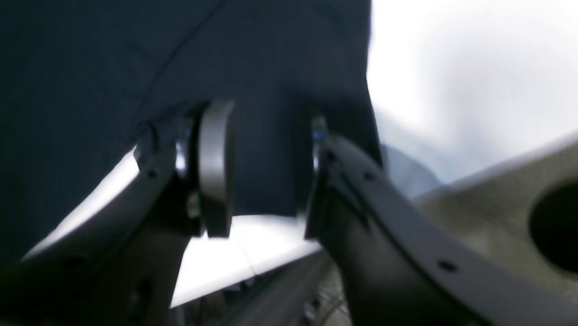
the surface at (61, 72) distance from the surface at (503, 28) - 0.344 m
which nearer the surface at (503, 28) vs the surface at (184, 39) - The surface at (503, 28)
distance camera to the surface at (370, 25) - 0.166 m
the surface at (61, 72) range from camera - 0.279 m
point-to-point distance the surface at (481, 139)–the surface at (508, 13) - 0.056 m
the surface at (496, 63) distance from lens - 0.148 m
